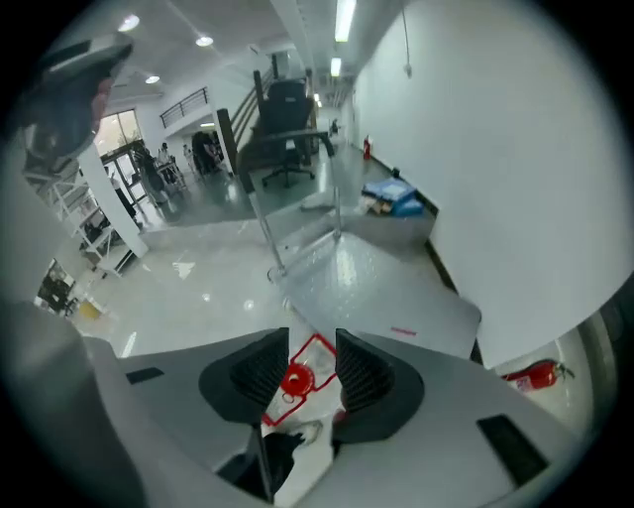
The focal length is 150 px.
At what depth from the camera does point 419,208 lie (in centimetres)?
103.7

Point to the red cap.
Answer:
[298, 378]

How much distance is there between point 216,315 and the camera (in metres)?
0.882

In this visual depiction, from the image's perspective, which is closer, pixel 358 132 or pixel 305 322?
pixel 305 322

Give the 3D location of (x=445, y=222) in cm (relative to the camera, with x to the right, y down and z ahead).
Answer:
(94.5, -24.8, 88.7)

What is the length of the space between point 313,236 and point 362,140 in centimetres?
346.7

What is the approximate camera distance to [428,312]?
602mm

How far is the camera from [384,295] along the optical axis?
0.698m

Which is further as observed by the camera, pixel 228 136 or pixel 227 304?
pixel 228 136

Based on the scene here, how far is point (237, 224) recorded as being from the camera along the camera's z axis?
1.198 m

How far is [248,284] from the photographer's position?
104.5 cm

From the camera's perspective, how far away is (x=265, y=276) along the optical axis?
3.562 feet

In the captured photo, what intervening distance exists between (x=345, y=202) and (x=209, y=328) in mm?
1388

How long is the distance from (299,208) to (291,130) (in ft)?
3.786

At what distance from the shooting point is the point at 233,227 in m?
1.226

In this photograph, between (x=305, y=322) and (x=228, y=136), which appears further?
(x=228, y=136)

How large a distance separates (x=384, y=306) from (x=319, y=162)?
275.2 centimetres

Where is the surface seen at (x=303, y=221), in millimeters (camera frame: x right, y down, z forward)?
(-64, -182, 771)
